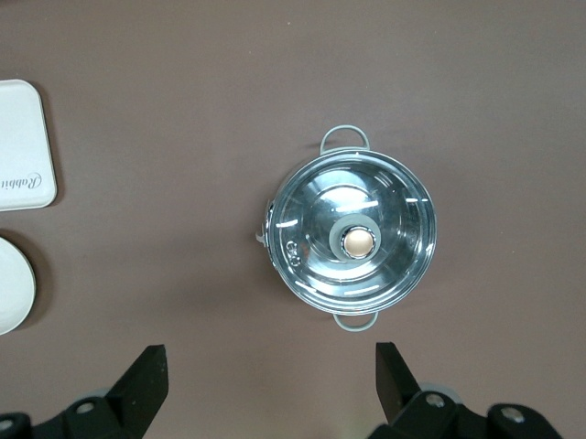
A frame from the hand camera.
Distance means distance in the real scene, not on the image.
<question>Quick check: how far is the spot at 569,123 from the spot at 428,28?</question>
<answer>roughly 12 in</answer>
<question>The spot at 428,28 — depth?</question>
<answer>roughly 23 in</answer>
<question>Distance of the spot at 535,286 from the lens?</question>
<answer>roughly 26 in</answer>
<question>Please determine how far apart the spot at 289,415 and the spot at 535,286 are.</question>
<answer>roughly 21 in</answer>
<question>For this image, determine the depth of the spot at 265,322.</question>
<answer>roughly 26 in</answer>
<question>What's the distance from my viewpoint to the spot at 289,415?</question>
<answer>roughly 27 in</answer>
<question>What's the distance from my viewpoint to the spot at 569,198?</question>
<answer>roughly 25 in</answer>
